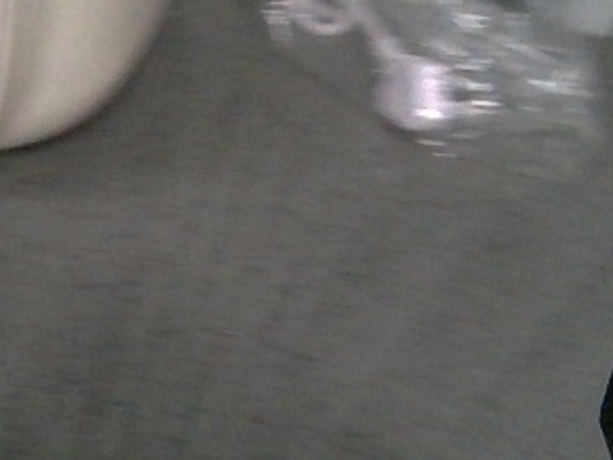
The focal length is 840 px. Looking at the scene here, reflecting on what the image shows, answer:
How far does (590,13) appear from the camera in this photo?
538 millimetres

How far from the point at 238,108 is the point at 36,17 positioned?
0.493 feet

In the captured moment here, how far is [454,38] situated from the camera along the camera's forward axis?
40.9 centimetres

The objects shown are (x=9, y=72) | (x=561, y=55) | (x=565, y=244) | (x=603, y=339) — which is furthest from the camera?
(x=561, y=55)

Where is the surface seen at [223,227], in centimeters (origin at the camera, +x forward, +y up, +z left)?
(33.3, 0.1, 3.3)

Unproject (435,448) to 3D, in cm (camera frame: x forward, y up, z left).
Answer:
(29.2, -7.3, -4.2)

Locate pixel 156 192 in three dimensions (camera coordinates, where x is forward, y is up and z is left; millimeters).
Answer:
(335, 15, 61)

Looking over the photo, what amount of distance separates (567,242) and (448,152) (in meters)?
0.067

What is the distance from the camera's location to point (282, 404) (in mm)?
284

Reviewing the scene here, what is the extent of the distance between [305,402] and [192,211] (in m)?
0.092

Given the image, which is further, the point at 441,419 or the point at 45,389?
the point at 441,419

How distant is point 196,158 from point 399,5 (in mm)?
142

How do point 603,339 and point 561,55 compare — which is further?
point 561,55

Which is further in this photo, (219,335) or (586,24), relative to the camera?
(586,24)

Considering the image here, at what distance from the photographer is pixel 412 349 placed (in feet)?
1.050

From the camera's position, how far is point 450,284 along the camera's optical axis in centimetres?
35.0

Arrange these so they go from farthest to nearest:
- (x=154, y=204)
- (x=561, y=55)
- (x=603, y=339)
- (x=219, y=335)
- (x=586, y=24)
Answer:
(x=586, y=24) > (x=561, y=55) > (x=603, y=339) > (x=154, y=204) > (x=219, y=335)

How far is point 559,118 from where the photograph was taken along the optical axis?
16.58 inches

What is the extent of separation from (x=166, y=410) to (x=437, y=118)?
202 mm

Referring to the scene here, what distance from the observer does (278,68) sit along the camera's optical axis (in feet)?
1.374

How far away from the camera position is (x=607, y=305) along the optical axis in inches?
14.59

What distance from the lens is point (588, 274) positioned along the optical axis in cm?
38.1

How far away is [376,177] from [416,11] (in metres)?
0.094
